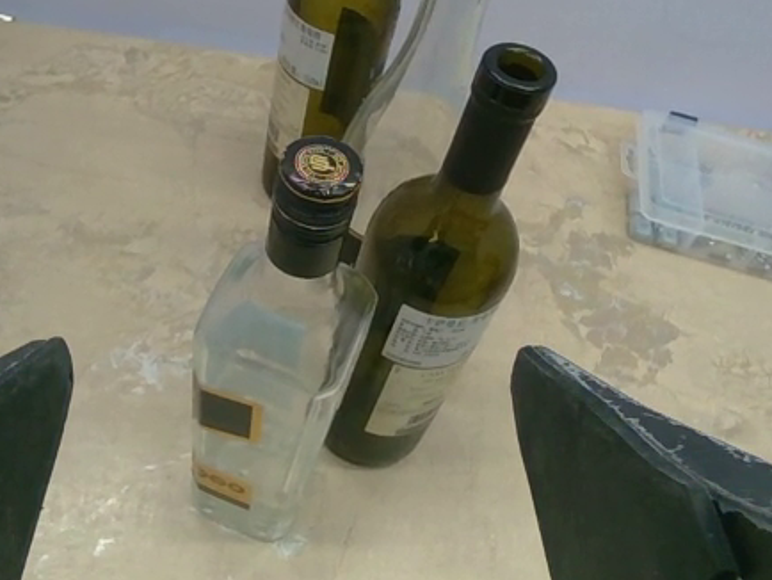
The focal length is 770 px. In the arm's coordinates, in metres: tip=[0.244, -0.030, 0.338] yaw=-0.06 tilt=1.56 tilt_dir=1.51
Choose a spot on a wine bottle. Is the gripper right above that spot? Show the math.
Wine bottle: pixel (442, 232)
Spot straight below the gripper: below the image
Offset right in the image ≈ 0.076 m
Offset up in the image ≈ 0.146 m
Image right, in the arm's axes = (cos(yaw), sin(yaw)) = (cos(-0.06), sin(-0.06)) = (0.998, -0.060)
Image up, in the arm's axes = (-sin(yaw), cos(yaw)) = (0.060, 0.998)
Move = offset right × image right + offset up × image up = 0.076 × (0.998, -0.060) + 0.146 × (0.060, 0.998) = (0.085, 0.141) m
Target = tip + move = (0.244, -0.030) + (0.085, 0.141) = (0.329, 0.111) m
Distance to move = √(0.085² + 0.141²) = 0.165 m
Lined up (within 0.02 m)? 0.165 ≥ 0.02, so no
